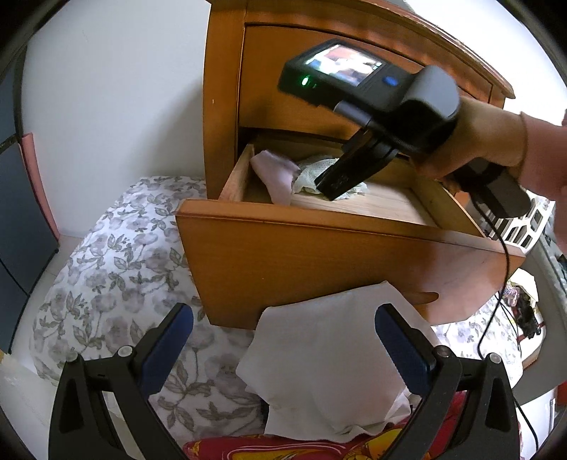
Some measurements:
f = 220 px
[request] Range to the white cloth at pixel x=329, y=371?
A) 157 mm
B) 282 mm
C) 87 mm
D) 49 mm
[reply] A
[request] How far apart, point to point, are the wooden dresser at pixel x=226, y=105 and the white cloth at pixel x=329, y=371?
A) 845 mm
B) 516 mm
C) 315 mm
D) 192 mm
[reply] C
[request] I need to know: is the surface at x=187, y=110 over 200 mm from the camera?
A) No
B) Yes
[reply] B
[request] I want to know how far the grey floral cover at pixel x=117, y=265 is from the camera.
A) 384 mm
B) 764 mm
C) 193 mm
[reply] A
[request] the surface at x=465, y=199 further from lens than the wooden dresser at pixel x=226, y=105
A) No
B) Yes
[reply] B
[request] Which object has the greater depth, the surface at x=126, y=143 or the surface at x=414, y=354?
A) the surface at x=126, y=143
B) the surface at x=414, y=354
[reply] A
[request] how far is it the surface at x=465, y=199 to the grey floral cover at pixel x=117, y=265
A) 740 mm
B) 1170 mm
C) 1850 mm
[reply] A
